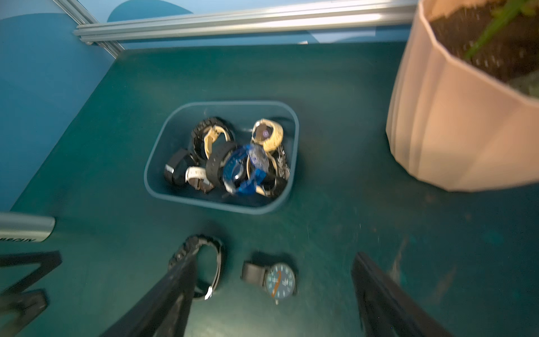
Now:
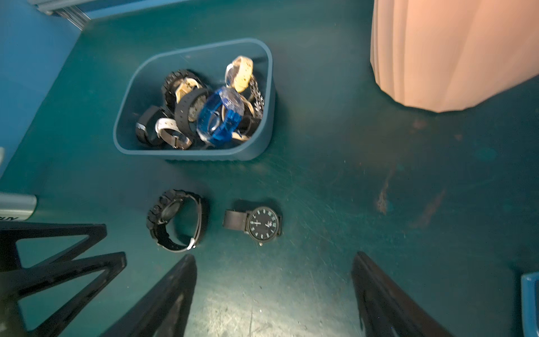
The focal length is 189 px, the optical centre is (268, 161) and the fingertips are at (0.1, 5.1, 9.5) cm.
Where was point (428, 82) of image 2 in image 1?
[444, 167]
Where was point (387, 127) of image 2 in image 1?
[400, 196]
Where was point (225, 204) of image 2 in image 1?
[242, 253]
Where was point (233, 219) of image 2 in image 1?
[252, 273]
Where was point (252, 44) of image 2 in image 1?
[281, 107]
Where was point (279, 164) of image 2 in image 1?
[296, 220]
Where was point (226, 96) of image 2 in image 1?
[255, 155]
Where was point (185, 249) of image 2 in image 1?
[203, 298]
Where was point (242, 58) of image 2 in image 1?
[273, 125]
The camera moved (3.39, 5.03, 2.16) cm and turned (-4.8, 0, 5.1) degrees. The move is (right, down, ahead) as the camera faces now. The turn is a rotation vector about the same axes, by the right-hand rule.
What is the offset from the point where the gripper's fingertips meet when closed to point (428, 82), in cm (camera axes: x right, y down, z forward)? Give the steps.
In image 1: (444, 167)
Lens distortion: small, but non-square pixels can throw off triangulation
Depth ≈ 18.9 cm
Right of the camera ≈ 16.1 cm
Down from the camera ≈ -7.3 cm
Offset = (right, down, depth) - fingertips = (16.1, -7.3, 18.9) - (0.1, 5.1, 9.5) = (16.0, -12.4, 9.4) cm
Between the fingers? no
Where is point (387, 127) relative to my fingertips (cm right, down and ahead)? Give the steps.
In image 1: (400, 196)
Lens distortion: small, but non-square pixels can throw off triangulation
Depth ≈ 24.9 cm
Right of the camera ≈ 15.7 cm
Down from the camera ≈ -4.2 cm
Offset = (right, down, depth) - fingertips = (15.7, -4.2, 24.9) - (0.1, 5.1, 9.5) = (15.6, -9.3, 15.4) cm
Between the fingers? no
